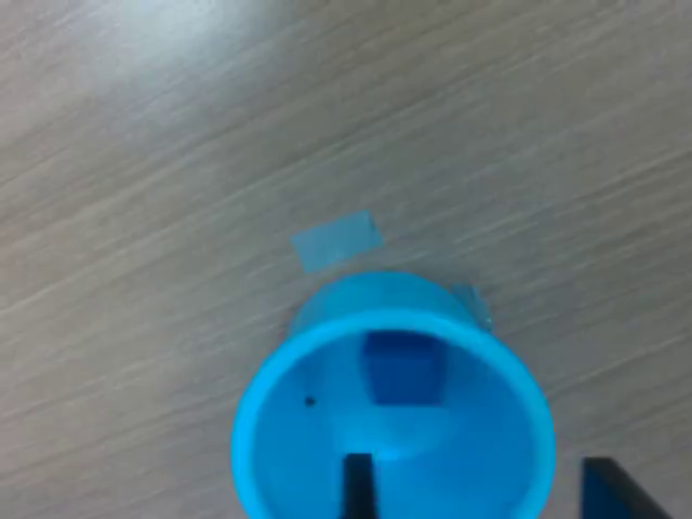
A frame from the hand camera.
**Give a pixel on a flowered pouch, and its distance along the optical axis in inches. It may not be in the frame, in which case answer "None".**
None

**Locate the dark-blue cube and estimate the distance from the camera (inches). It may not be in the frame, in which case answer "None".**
(402, 369), 9.5in

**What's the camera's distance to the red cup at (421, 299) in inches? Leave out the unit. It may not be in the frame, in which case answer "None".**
None

